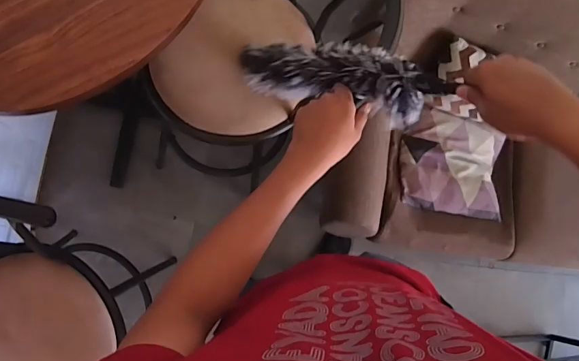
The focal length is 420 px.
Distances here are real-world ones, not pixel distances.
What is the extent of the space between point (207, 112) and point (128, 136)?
74.3cm

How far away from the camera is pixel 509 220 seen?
121.4 centimetres

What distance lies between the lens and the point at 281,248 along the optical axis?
162.5 centimetres

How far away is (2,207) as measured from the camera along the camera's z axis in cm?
50.6

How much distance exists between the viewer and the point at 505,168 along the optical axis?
49.91 inches

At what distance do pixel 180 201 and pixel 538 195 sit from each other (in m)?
1.26

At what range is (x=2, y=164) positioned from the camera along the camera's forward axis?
3.321 feet

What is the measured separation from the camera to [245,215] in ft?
1.56

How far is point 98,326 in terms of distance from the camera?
710mm

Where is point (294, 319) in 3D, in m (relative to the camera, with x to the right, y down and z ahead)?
(0.005, 0.130, 0.376)

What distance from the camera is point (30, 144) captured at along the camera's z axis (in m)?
1.19

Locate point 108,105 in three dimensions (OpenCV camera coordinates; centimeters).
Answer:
(-65.7, -26.7, 140.9)

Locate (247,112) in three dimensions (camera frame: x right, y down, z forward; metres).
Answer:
(-0.081, -0.133, 0.807)

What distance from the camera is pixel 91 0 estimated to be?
0.53m
